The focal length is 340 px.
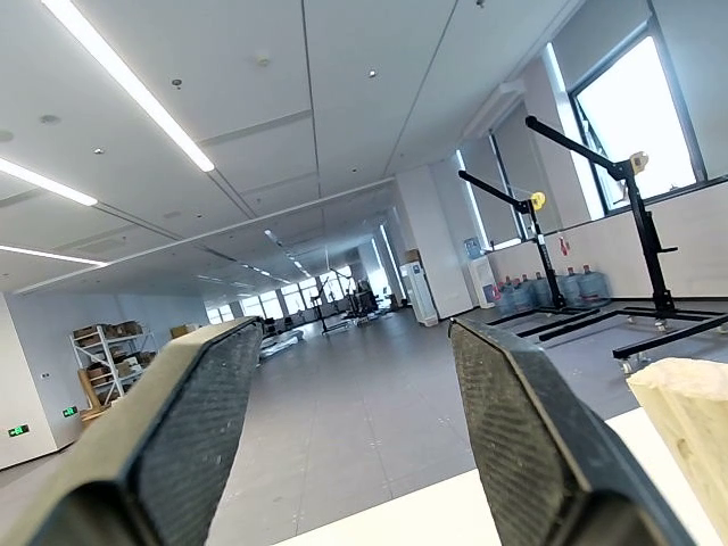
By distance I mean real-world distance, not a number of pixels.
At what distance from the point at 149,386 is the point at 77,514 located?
20mm

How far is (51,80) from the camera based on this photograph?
1850mm

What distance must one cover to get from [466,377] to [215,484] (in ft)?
0.201

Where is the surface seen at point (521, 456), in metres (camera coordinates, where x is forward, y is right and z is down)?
(0.061, 0.028, 0.028)

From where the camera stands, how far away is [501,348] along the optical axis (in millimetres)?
70

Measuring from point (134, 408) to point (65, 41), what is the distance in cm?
253.4

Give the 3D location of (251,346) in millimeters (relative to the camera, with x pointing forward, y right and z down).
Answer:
(91, -30, 13)

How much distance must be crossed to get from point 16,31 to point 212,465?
8.202ft

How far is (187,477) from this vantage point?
61 millimetres

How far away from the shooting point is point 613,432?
5.4 cm

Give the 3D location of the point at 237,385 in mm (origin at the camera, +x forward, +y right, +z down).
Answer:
(82, -30, 21)

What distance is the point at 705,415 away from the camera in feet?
0.449

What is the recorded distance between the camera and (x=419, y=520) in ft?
1.344

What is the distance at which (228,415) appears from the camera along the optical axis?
77 millimetres

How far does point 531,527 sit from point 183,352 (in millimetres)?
70

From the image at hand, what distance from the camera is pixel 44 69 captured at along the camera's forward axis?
177.3cm

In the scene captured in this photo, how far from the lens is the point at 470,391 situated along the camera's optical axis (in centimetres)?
8.4
